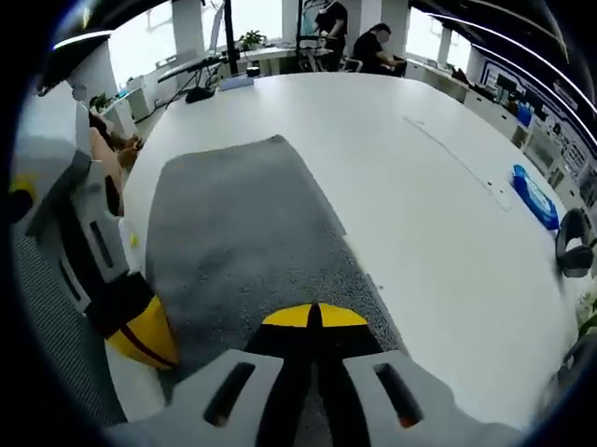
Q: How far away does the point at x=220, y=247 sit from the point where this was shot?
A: 15.3cm
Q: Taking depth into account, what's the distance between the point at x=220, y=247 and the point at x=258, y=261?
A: 3.7cm
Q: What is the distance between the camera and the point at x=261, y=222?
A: 17.3cm
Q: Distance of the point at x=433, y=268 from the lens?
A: 15.2cm
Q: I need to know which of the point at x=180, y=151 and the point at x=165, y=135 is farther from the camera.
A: The point at x=165, y=135
